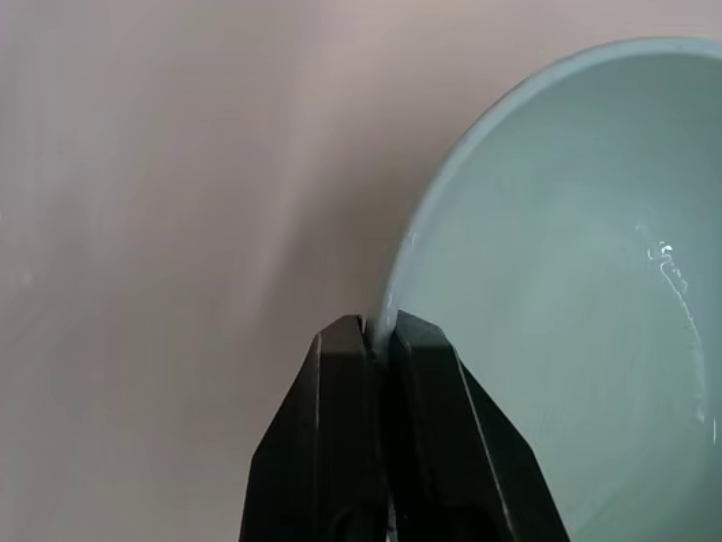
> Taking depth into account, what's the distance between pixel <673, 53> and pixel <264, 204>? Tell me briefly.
Straight line: 0.116 m.
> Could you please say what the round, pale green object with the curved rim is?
It is a bowl.
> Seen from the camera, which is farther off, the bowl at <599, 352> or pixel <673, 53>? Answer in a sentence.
The bowl at <599, 352>, it's more distant.
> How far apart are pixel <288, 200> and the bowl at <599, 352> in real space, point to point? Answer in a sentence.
The distance is about 0.100 m.
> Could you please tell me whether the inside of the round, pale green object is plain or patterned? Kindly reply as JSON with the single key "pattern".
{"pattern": "plain"}
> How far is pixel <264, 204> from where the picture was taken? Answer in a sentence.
It's about 0.170 m away.
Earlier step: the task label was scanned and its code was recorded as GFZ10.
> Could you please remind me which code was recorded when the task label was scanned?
The recorded code was GFZ10.
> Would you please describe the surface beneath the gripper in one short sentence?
It is a smooth, pale, pinkish-grey surface with soft shadows on it.
